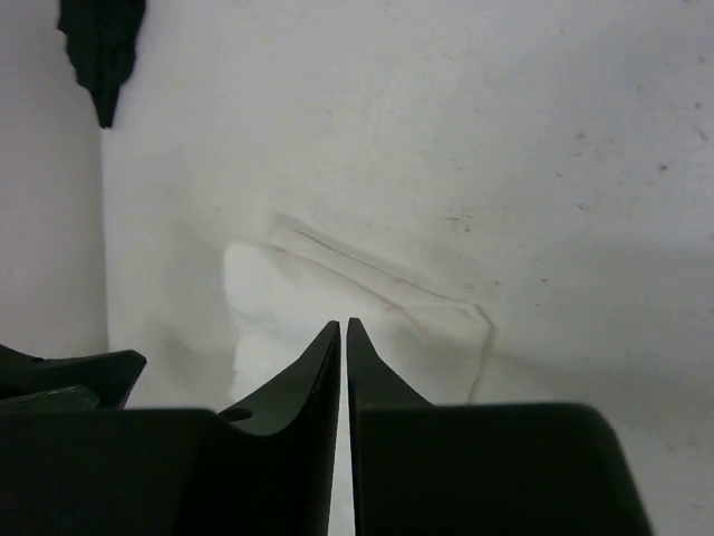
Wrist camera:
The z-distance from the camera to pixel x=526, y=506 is 2.9 cm.
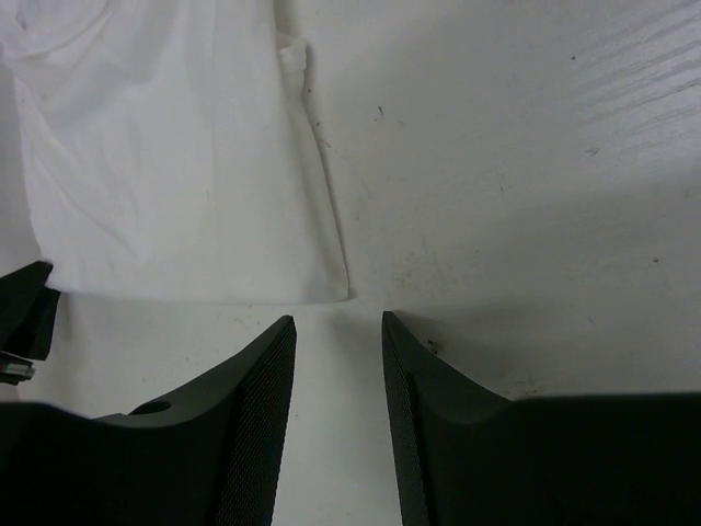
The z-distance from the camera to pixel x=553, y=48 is 10.3 cm.
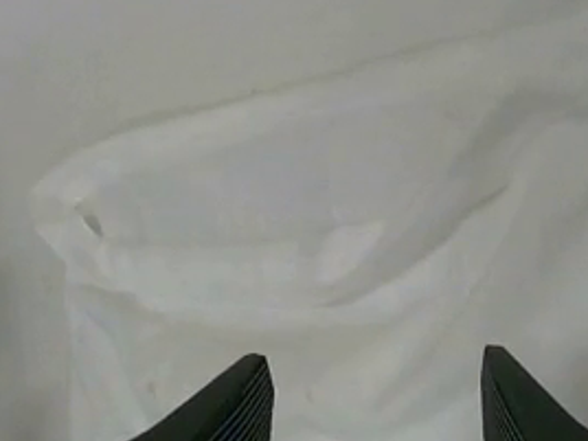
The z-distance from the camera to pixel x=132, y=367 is 40.8 cm.
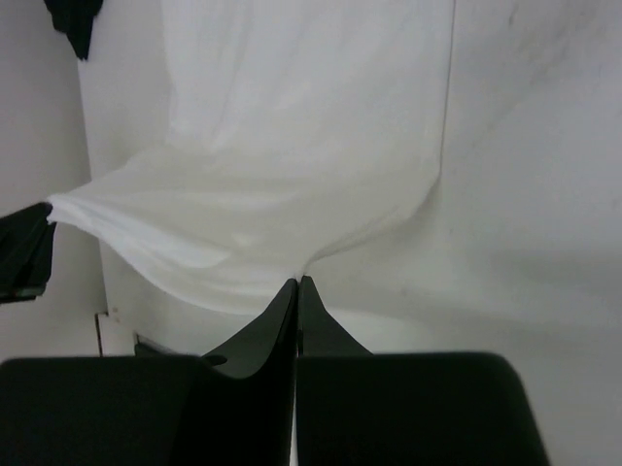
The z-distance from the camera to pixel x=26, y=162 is 67.8 cm.
